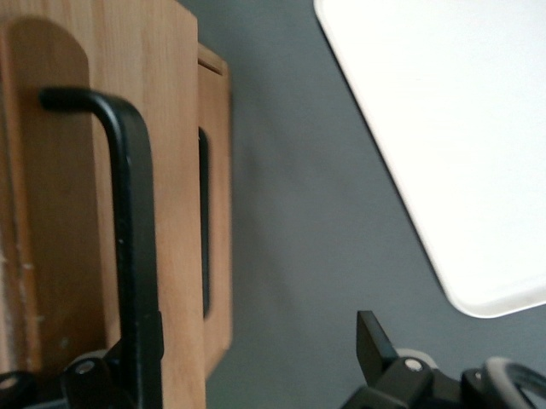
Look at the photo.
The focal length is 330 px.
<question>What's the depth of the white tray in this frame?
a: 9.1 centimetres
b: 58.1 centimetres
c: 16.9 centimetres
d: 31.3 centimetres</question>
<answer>d</answer>
